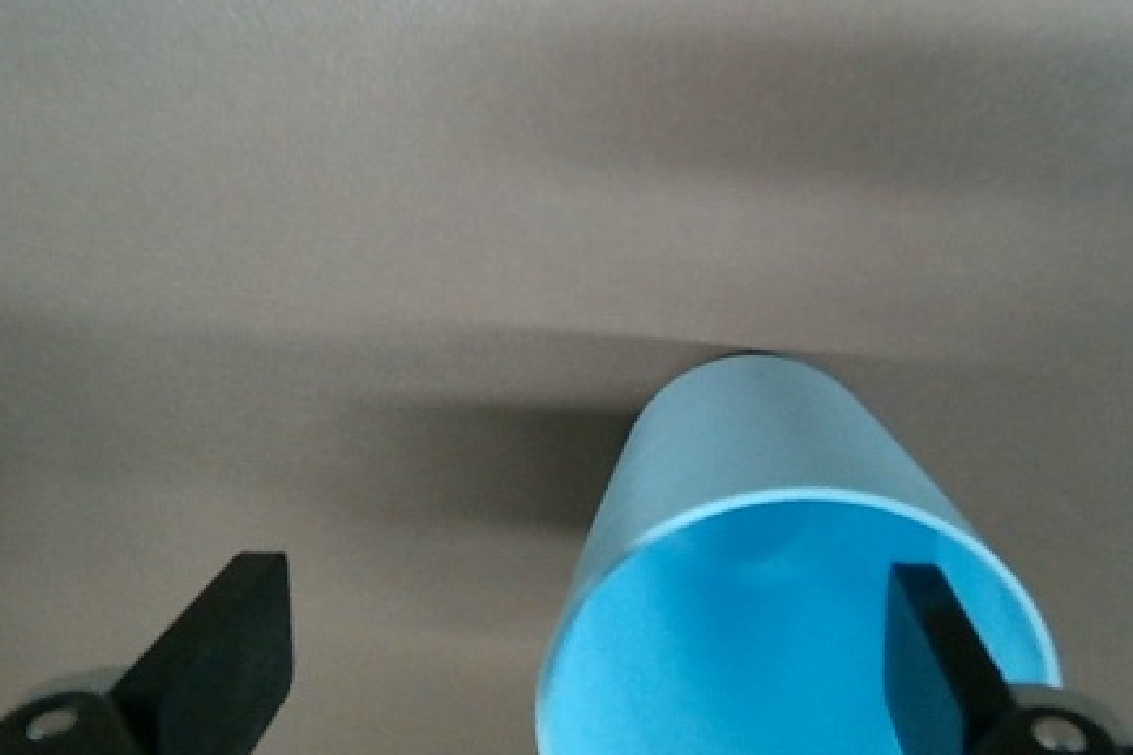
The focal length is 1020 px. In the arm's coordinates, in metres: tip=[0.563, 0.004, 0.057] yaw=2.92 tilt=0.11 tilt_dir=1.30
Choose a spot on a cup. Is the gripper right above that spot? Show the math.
Cup: pixel (711, 711)
Spot straight below the gripper: (608, 456)
Error right in the picture ~ 0.021 m
Error up in the picture ~ -0.033 m
Picture right, in the arm's axes = (cos(yaw), sin(yaw)) = (cos(2.92), sin(2.92)) = (-0.976, 0.220)
Picture up, in the arm's axes = (-sin(yaw), cos(yaw)) = (-0.220, -0.976)
Move = error right * picture right + error up * picture up = 0.021 * (-0.976, 0.220) + (-0.033) * (-0.220, -0.976) = (-0.013, 0.037) m
New position = tip + move = (0.563, 0.004) + (-0.013, 0.037) = (0.550, 0.041) m
Distance to move = sqrt((-0.013)**2 + 0.037**2) = 0.039 m
Lined up (within 0.02 m)? 0.039 >= 0.02, so no
